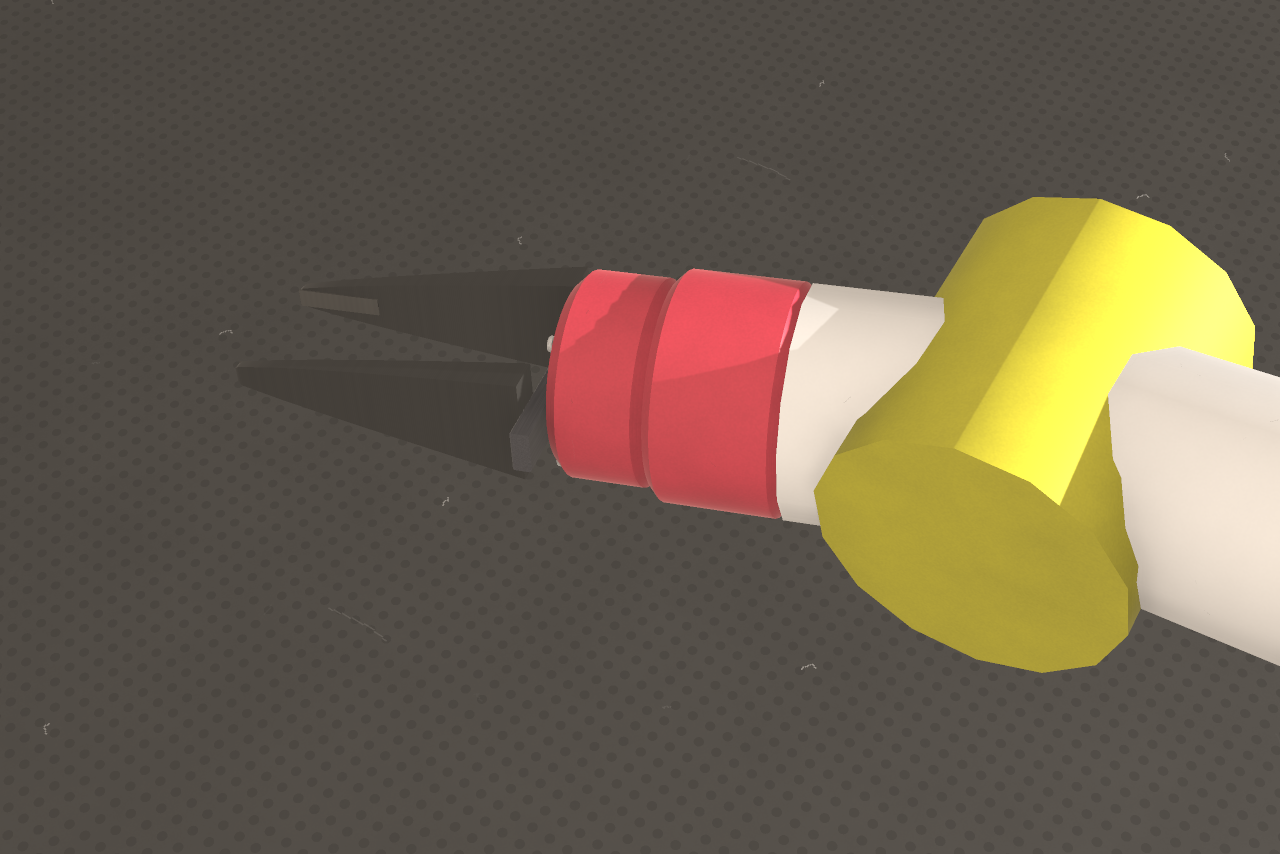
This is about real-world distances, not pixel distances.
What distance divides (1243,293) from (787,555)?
288 millimetres

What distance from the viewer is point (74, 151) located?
39.29 inches

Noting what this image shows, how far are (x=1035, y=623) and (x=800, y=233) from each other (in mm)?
476

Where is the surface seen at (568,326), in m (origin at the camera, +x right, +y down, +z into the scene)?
(-0.021, -0.030, 0.534)

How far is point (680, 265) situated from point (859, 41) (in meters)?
0.202

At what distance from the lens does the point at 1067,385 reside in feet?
1.577

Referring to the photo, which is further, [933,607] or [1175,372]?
[933,607]

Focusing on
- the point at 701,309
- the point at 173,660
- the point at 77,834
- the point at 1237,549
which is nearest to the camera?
the point at 1237,549

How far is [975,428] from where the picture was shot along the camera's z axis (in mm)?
472

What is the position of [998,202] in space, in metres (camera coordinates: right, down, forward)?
(0.192, -0.120, 0.968)

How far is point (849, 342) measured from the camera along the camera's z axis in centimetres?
51.2

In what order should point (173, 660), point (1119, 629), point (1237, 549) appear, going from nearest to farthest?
point (1237, 549), point (1119, 629), point (173, 660)

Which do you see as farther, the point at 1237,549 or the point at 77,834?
the point at 77,834

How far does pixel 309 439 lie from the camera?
87.8 centimetres

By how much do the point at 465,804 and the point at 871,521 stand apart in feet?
1.035

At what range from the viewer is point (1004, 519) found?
1.573 feet

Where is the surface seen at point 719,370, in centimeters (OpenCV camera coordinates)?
(2.3, -1.6, 51.7)

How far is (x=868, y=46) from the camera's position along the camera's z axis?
1042mm

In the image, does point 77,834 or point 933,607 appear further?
point 77,834

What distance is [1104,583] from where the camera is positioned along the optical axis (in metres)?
0.477

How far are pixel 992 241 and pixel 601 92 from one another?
1.717ft

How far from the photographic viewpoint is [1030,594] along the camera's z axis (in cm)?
49.8

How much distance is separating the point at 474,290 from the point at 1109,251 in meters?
0.201
